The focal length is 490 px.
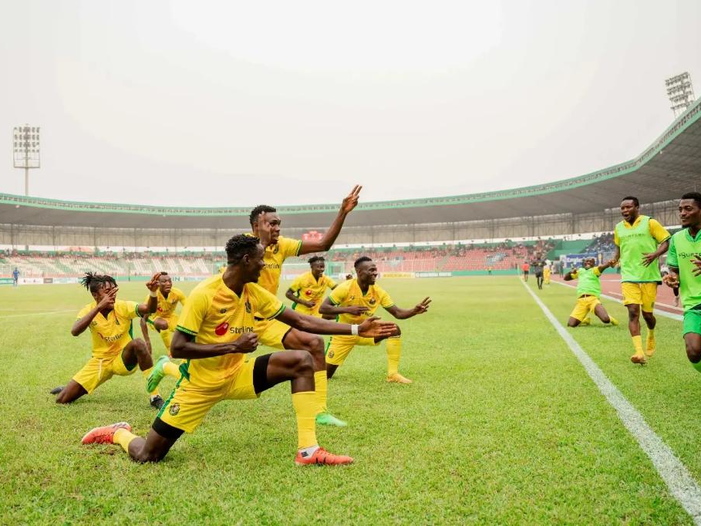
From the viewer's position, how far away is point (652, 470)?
3220 mm

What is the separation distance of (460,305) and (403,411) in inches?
527

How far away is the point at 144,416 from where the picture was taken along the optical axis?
16.7ft

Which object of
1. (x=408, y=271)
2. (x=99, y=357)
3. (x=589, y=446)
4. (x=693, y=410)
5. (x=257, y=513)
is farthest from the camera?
(x=408, y=271)

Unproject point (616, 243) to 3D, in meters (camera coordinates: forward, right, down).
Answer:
(7.53, 4.13, -0.30)

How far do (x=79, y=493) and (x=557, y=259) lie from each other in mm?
67278

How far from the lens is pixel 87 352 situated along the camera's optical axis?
916 cm

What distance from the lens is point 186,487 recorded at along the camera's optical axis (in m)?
3.26

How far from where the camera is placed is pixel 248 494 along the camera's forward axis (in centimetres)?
312

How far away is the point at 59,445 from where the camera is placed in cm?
418

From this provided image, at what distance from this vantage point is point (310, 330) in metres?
4.43

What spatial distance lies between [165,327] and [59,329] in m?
5.75

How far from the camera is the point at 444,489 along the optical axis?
3.05m

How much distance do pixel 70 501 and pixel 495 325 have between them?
10.0 metres

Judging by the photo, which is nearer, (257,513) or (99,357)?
(257,513)

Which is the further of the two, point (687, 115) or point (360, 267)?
point (687, 115)

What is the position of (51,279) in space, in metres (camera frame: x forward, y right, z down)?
(57.01, -34.33, 1.91)

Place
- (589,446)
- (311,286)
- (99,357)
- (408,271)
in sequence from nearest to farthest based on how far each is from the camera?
(589,446) → (99,357) → (311,286) → (408,271)

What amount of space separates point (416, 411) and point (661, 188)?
192 ft

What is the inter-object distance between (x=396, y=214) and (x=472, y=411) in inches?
2783

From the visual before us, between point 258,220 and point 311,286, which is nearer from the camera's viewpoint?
point 258,220

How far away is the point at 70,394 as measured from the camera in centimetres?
560

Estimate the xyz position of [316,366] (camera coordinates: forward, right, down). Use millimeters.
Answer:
(4781, -329, 1010)
